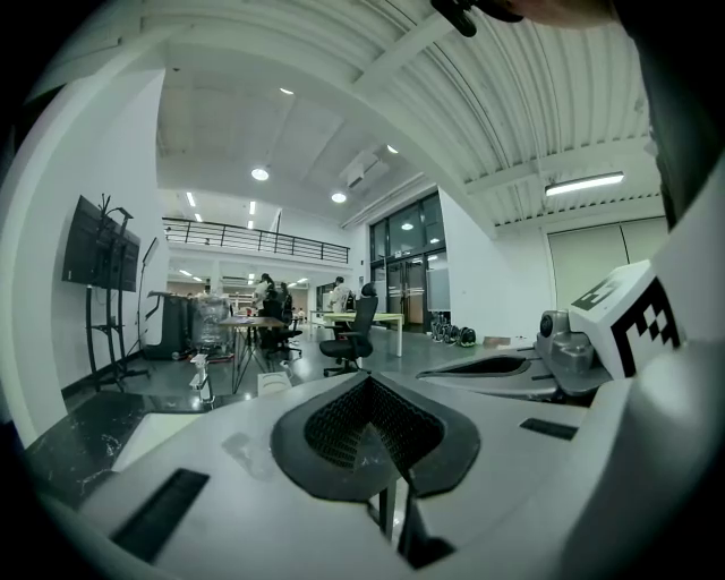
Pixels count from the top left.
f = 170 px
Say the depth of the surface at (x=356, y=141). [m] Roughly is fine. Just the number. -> 3.8
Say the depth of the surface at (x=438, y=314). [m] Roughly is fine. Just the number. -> 4.5
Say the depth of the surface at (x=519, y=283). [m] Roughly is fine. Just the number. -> 2.7
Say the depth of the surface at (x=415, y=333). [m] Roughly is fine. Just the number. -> 5.0
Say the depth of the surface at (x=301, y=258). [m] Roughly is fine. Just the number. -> 5.6
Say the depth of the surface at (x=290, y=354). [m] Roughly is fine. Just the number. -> 2.7
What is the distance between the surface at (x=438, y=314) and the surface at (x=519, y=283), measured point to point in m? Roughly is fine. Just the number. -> 2.2
